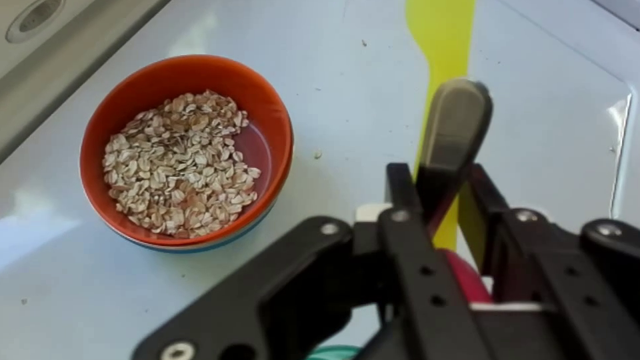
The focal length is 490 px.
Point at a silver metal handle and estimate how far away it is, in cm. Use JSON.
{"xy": [461, 117], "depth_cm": 14.9}
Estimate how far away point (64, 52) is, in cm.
37.0
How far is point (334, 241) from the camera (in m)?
0.114
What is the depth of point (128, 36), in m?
0.397
